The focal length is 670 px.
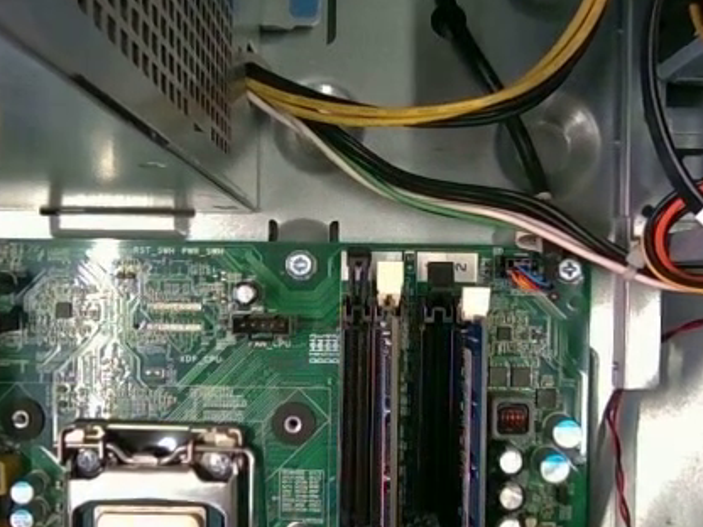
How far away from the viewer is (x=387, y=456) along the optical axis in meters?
0.16

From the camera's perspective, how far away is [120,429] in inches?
7.04

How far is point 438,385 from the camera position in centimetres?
17.0

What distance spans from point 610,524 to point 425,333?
0.08 m

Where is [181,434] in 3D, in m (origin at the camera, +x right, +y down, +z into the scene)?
(-0.046, 0.047, 0.179)

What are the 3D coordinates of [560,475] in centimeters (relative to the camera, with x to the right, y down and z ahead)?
(5.5, 5.6, 17.2)

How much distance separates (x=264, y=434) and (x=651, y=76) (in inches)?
4.98

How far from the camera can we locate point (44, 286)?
0.599 feet

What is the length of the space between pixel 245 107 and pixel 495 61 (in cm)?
7.4

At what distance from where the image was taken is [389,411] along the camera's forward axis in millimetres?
160

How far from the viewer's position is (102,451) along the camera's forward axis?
0.18m

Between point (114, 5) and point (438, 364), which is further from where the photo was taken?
point (438, 364)

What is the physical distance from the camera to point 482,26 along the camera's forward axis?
7.71 inches

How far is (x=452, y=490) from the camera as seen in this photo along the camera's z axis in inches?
6.50

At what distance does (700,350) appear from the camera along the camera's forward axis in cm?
19.5

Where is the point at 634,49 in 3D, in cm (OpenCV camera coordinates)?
(7.9, -6.0, 19.0)

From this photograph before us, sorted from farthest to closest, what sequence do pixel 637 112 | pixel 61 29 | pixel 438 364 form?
pixel 637 112 > pixel 438 364 > pixel 61 29

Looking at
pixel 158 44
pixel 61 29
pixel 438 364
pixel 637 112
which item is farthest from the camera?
pixel 637 112

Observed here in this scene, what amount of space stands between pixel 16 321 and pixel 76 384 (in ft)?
0.08

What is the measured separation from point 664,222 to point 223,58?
10.8cm

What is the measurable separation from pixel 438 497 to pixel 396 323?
0.04 metres

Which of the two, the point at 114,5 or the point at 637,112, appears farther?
the point at 637,112

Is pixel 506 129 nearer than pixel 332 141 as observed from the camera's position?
No
